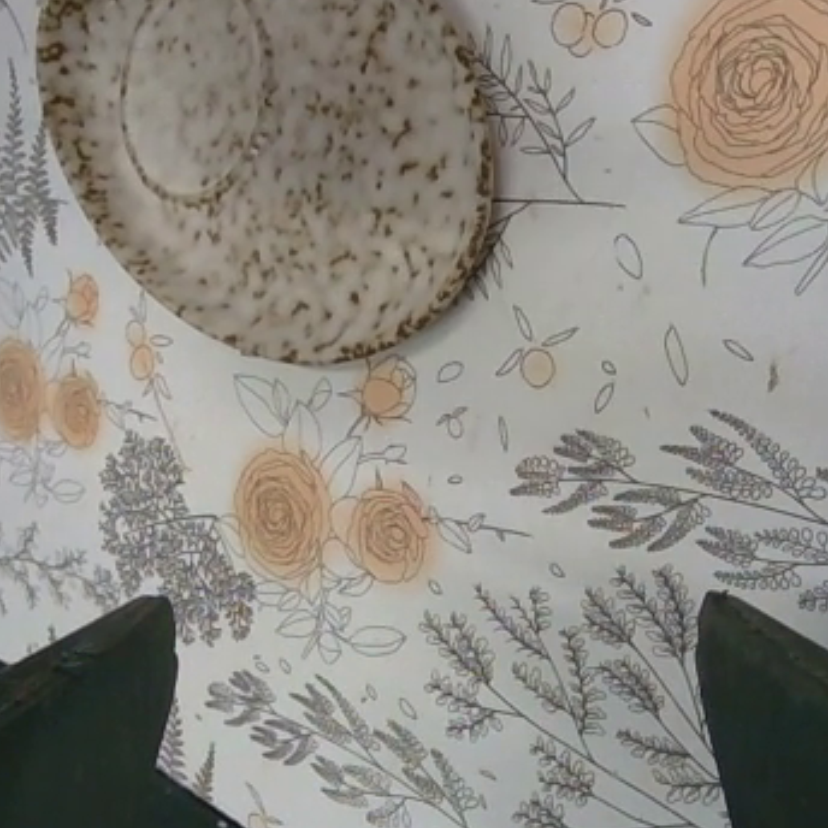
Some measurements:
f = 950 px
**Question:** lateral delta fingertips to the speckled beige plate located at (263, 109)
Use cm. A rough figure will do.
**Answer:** left by 5 cm

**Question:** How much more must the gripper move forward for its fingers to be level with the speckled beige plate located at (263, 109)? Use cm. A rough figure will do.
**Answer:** roughly 17 cm

